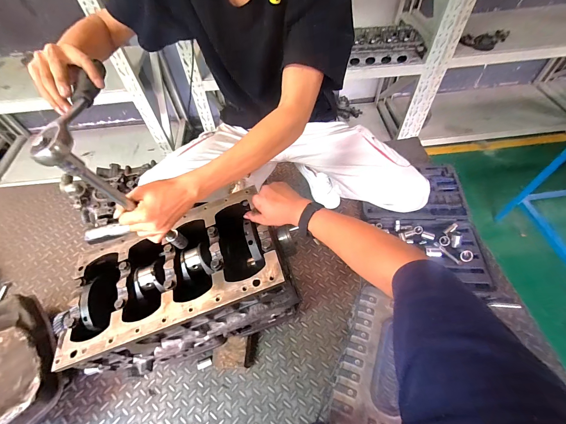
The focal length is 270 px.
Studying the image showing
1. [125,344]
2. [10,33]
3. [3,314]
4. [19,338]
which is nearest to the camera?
[125,344]

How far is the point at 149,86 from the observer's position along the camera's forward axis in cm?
169.8

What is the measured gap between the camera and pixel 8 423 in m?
0.55

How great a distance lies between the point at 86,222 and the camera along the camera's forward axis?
1.04 meters

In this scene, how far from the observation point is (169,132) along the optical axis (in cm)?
185.5

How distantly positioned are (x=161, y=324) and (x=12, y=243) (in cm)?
90.5

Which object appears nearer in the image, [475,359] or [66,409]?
[475,359]

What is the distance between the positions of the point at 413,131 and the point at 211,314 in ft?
5.93

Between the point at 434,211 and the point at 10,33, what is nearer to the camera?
the point at 434,211

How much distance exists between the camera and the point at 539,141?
163.0cm

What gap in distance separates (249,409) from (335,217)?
59.9 cm

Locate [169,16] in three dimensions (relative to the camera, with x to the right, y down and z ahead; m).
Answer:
(-0.239, -0.411, 0.567)

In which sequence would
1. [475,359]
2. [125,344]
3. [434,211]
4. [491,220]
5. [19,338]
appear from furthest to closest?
[491,220]
[434,211]
[19,338]
[125,344]
[475,359]

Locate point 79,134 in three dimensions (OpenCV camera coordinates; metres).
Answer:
(-1.386, -0.528, 1.834)

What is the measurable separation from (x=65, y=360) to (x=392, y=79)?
2.35 meters

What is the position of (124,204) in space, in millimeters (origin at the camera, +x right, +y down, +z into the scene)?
(-249, -11, 423)

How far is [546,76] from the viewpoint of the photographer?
201.7 centimetres

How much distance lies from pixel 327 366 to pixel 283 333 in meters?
0.15

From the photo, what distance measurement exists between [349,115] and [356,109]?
71mm

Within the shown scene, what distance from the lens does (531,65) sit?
6.575 feet

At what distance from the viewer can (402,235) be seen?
0.94 m

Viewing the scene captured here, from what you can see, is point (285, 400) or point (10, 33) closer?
point (285, 400)

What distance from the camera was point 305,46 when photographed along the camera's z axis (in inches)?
20.80
